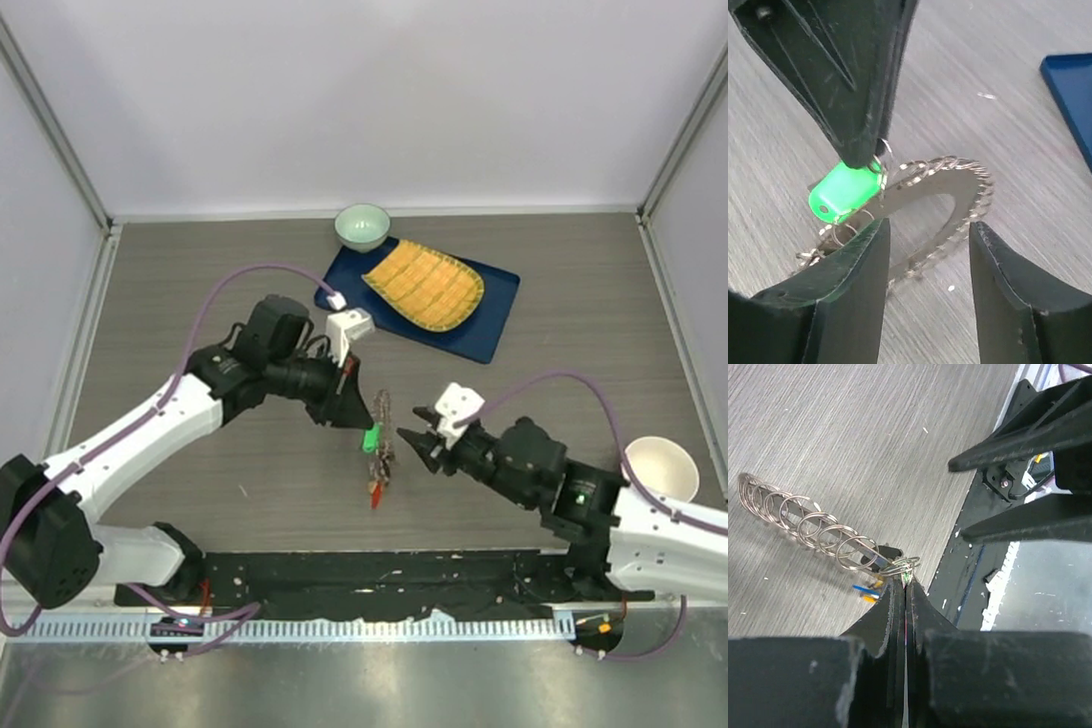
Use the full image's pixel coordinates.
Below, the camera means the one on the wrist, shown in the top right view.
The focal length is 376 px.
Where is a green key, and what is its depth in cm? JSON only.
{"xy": [846, 192], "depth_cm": 18.2}
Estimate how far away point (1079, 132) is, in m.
0.43
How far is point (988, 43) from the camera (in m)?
0.50
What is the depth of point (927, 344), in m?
0.30
